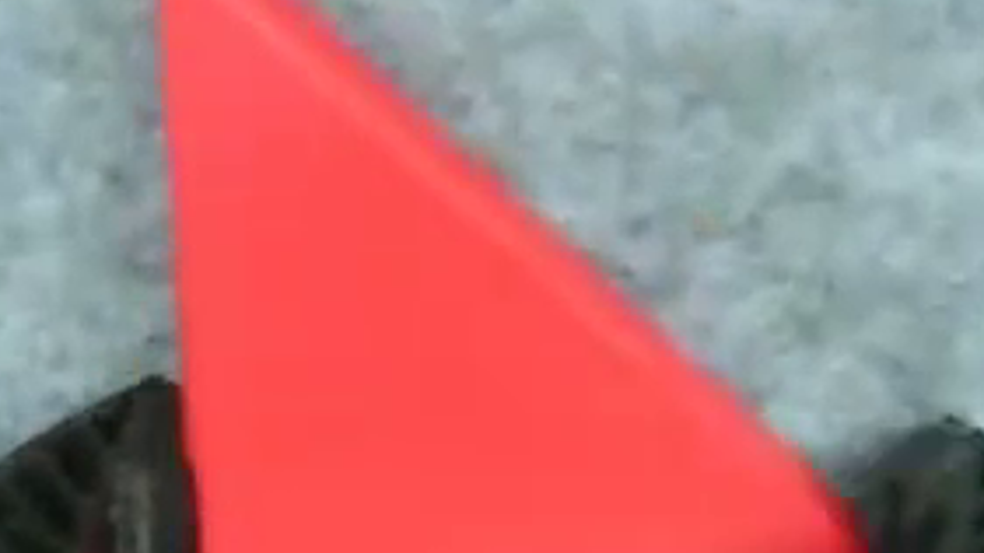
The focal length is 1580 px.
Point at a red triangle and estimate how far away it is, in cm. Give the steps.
Location: (506, 537)
Opposite edges: (192, 438), (741, 405)
Span in pixels = √((741 − 192)² + (438 − 405)²) = 550 px
Actual span ≈ 3.7 cm
Depth = focal length × actual span ÷ span in pixels = 1580 × 3.7 ÷ 550 = 10.6 cm
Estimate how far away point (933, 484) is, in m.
0.105
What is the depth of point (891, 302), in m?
0.110
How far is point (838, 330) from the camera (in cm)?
11.1
